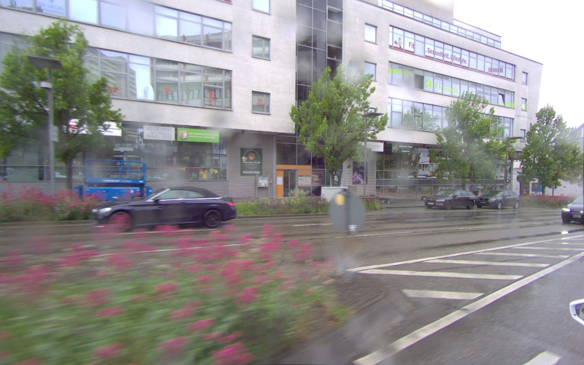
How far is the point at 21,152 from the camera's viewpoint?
62.0 ft

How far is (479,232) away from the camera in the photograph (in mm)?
9871

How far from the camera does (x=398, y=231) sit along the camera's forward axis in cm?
996

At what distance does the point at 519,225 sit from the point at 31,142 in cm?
2717

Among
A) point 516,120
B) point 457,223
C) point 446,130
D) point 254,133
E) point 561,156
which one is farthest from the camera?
point 516,120

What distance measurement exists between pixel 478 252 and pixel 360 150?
17.5m

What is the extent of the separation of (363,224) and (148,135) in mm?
20414

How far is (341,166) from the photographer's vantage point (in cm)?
3026

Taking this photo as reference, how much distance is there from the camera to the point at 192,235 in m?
8.34

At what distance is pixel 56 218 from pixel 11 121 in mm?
7106

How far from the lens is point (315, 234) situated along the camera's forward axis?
29.5 feet

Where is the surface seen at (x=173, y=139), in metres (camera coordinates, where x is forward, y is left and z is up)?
(23.33, 9.38, 3.42)

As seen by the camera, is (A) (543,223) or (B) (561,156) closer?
(A) (543,223)

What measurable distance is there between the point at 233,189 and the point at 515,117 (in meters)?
41.4

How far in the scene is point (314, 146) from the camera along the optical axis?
25154 mm

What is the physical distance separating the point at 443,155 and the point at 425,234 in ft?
84.8

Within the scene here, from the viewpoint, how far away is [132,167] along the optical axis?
715 inches

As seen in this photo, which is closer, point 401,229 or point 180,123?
point 401,229

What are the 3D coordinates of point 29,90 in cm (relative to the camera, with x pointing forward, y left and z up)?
(1283, 1132, 386)

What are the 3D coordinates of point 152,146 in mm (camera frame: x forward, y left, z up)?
(22350, 10545, 2713)

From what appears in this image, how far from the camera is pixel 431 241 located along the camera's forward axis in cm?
811

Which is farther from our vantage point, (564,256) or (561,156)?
(561,156)

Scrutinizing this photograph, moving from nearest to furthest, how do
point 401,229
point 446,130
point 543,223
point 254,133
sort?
point 401,229, point 543,223, point 254,133, point 446,130
